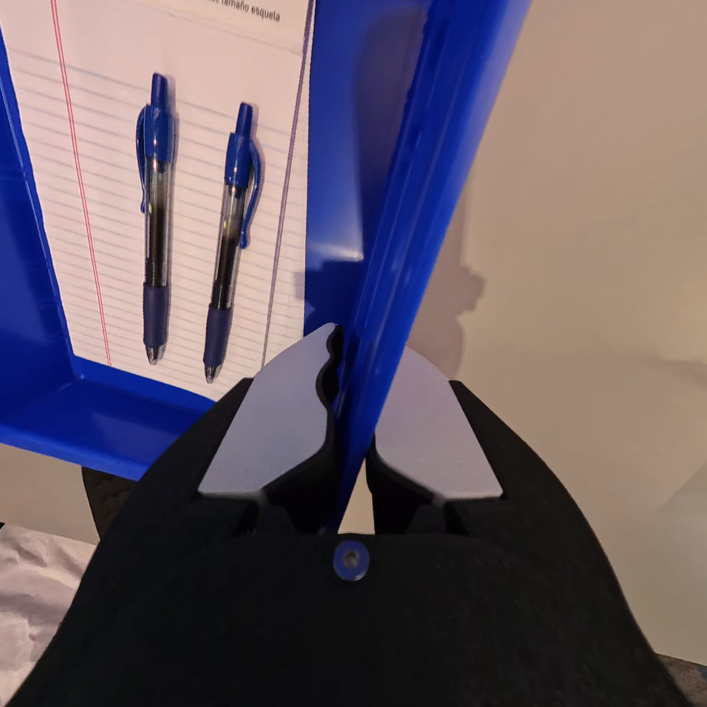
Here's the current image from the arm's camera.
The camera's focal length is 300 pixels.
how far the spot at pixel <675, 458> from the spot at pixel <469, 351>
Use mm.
That's roughly 147 millimeters.
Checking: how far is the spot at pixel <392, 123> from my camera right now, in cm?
Somewhere near 12.3 centimeters.
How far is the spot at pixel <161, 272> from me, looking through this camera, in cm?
Approximately 16.1 centimeters.
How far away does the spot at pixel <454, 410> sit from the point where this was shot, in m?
Close to 0.083 meters.
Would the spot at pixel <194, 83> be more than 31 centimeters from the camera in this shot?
No.
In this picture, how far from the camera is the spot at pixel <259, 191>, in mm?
Close to 140 millimeters.
